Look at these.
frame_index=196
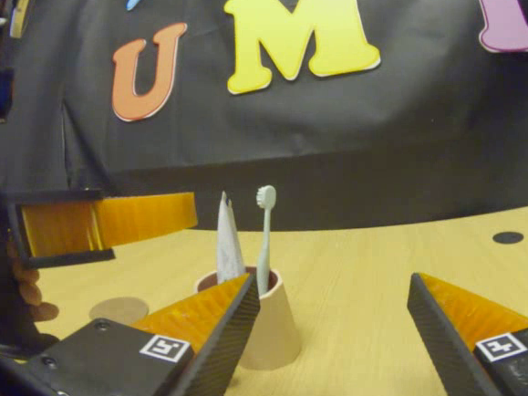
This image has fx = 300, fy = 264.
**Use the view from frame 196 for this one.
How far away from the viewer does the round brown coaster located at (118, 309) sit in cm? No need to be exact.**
37 centimetres

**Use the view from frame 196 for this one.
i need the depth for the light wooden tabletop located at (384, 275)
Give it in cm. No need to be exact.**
37 centimetres

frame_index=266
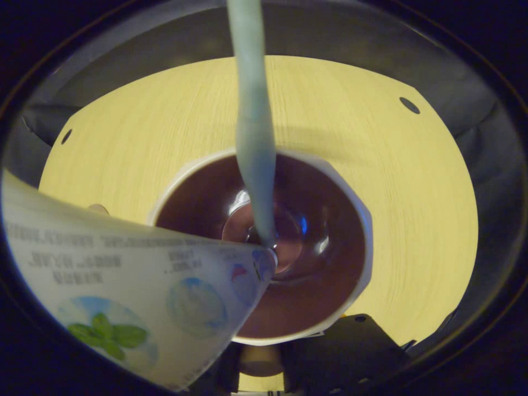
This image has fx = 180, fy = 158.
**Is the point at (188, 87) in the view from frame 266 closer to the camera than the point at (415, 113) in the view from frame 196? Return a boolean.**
true

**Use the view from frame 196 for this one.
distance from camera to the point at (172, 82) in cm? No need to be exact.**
70 centimetres

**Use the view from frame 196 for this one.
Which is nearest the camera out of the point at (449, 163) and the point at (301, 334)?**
the point at (301, 334)

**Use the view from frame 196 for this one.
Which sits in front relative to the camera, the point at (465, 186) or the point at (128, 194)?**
the point at (465, 186)

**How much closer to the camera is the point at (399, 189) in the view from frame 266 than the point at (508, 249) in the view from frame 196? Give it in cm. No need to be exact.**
12 centimetres

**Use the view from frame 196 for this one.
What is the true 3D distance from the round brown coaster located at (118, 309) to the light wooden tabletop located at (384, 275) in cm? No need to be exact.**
39 centimetres

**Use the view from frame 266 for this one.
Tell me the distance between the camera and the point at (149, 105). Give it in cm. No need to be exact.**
22 centimetres

